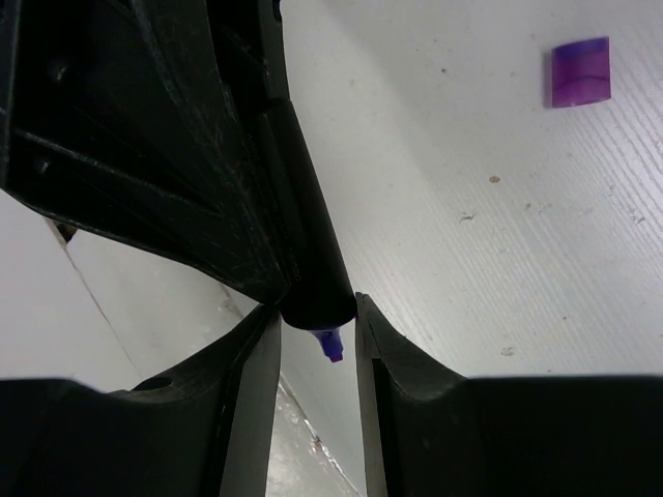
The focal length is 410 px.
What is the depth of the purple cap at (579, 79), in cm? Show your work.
Real size ≈ 3.1 cm
Edge pixels: (578, 41), (581, 103)
Size in the image = sqrt((581 - 578)^2 + (103 - 41)^2) = 62 px
Depth = focal length * real size / size in the image = 410 * 3.1 / 62 = 20.5 cm
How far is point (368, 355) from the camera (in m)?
0.091
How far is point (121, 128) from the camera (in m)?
0.098
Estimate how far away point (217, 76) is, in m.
0.089
